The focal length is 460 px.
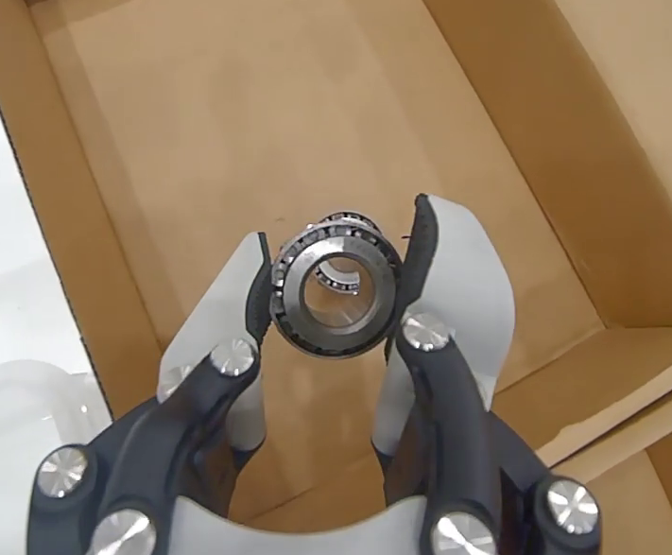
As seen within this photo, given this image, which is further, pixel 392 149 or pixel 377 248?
pixel 392 149

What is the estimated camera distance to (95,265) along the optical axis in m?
0.171

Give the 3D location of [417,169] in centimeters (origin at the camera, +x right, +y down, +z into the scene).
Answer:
(4.0, -5.4, 22.8)

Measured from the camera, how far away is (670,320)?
0.629 feet

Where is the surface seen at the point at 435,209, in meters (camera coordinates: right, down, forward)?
(0.023, -0.016, 0.107)

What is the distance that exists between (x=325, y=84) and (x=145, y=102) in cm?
9.2

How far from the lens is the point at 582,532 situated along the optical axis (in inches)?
2.67

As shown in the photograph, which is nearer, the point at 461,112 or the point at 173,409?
the point at 173,409

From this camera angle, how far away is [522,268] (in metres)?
0.229

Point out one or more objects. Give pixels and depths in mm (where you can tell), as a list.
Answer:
- open brown cardboard box (253, 66): 224 mm
- silver ring-shaped metal bearing (337, 297)

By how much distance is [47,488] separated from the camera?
0.226ft

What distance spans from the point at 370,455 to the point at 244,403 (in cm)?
13.9

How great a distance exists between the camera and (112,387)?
0.472 ft

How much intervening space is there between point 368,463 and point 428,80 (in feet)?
0.627

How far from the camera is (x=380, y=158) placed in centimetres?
22.6

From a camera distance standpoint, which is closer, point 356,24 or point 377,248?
point 377,248

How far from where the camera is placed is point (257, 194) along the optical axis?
217 millimetres

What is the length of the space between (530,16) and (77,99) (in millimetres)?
217
